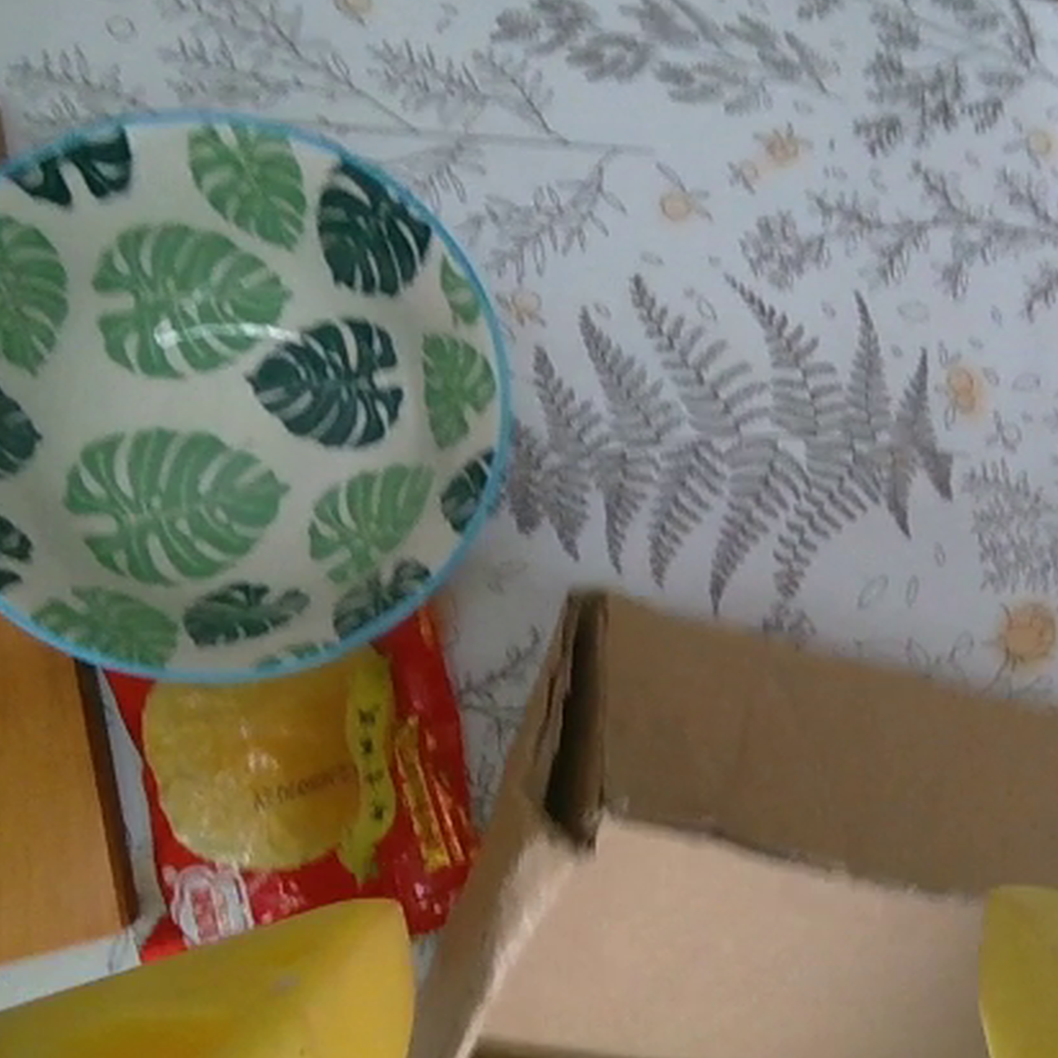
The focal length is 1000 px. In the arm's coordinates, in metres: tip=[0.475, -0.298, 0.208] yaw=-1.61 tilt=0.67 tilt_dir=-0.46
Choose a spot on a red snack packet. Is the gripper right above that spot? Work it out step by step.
Red snack packet: at (301, 792)
Going straight down, the gripper lands at: (484, 809)
Gap right in the image ≈ -0.045 m
Gap up in the image ≈ 0.007 m
Image right, in the arm's axes = (cos(yaw), sin(yaw)) = (cos(-1.61), sin(-1.61)) = (-0.039, -0.999)
Image up, in the arm's axes = (-sin(yaw), cos(yaw)) = (0.999, -0.039)
Move = gap right * image right + gap up * image up = -0.045 * (-0.039, -0.999) + 0.007 * (0.999, -0.039) = (0.009, 0.045) m
Target = tip + move = (0.475, -0.298) + (0.009, 0.045) = (0.484, -0.253) m
Distance to move = sqrt(0.009^2 + 0.045^2) = 0.046 m
Lined up (within 0.02 m)? 0.046 >= 0.02, so no
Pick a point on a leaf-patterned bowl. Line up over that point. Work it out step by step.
Leaf-patterned bowl: at (199, 401)
Going straight down, the gripper lands at: (484, 809)
Gap right in the image ≈ -0.074 m
Gap up in the image ≈ 0.104 m
Image right, in the arm's axes = (cos(yaw), sin(yaw)) = (cos(-1.61), sin(-1.61)) = (-0.039, -0.999)
Image up, in the arm's axes = (-sin(yaw), cos(yaw)) = (0.999, -0.039)
Move = gap right * image right + gap up * image up = -0.074 * (-0.039, -0.999) + 0.104 * (0.999, -0.039) = (0.107, 0.070) m
Target = tip + move = (0.475, -0.298) + (0.107, 0.070) = (0.582, -0.228) m
Distance to move = sqrt(0.107^2 + 0.070^2) = 0.128 m
Lined up before moving (within 0.02 m)? 0.128 >= 0.02, so no
